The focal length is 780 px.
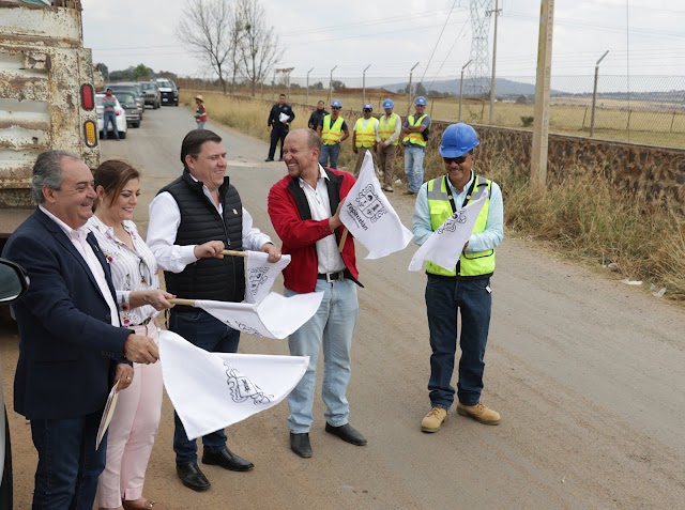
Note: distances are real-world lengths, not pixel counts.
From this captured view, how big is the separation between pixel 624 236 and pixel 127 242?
7.52 m

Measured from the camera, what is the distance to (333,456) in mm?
4828

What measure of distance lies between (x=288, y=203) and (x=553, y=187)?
777 cm

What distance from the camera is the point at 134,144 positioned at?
80.8ft

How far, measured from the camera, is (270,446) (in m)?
4.96

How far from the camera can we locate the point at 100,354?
10.8ft

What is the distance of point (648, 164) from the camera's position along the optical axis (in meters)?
10.5

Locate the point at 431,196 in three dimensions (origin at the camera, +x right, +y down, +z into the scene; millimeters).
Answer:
(591, -389, 5129)

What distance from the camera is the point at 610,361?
21.2ft

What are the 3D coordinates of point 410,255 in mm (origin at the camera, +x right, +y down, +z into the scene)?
(894, 0, 10195)

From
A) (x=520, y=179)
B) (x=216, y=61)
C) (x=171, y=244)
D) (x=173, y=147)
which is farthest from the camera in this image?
(x=216, y=61)

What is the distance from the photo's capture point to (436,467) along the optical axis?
469 centimetres

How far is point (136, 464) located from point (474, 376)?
2.41 metres

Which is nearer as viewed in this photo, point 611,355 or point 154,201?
point 154,201

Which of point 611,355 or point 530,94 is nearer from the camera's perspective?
point 611,355

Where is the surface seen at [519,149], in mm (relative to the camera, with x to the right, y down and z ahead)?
(3097, -1853, 13555)

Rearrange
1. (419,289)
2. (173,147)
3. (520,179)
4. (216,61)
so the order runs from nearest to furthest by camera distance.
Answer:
(419,289) → (520,179) → (173,147) → (216,61)

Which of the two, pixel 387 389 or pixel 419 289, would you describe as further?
pixel 419 289

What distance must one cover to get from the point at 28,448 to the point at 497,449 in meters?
2.94

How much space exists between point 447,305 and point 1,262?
3.08 metres

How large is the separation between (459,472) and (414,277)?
181 inches

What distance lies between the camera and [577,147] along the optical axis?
12094mm

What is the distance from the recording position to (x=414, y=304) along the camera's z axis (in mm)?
8055
